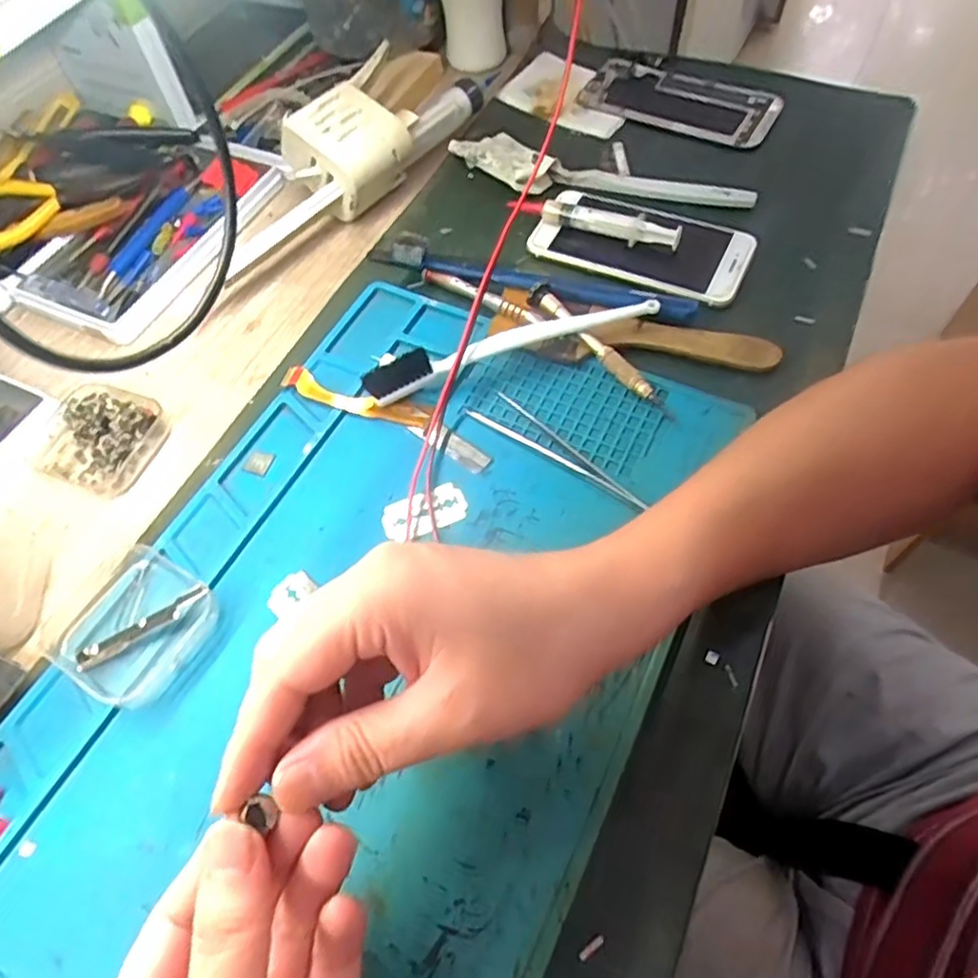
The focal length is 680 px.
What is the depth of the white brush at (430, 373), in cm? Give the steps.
Opposite edges: (369, 395), (653, 300)
Physical size across the view ≈ 16.9 cm
Apparent size = √((653 − 369)² + (395 − 300)²) = 299 px
Distance = focal length × physical size ÷ apparent size = 680 × 16.9 ÷ 299 = 38.4 cm
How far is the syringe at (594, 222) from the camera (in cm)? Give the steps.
Opposite edges: (507, 204), (680, 239)
Physical size across the view ≈ 11.5 cm
Apparent size = √((680 − 507)² + (239 − 204)²) = 177 px
Distance = focal length × physical size ÷ apparent size = 680 × 11.5 ÷ 177 = 44.2 cm
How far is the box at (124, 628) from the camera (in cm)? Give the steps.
Opposite edges: (188, 572), (88, 694)
Physical size across the view ≈ 7.4 cm
Apparent size = √((188 − 88)² + (694 − 572)²) = 158 px
Distance = focal length × physical size ÷ apparent size = 680 × 7.4 ÷ 158 = 31.8 cm
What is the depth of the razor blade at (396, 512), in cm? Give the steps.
Opposite edges: (382, 529), (465, 498)
Physical size across the view ≈ 4.5 cm
Apparent size = √((465 − 382)² + (529 − 498)²) = 89 px
Distance = focal length × physical size ÷ apparent size = 680 × 4.5 ÷ 89 = 34.4 cm
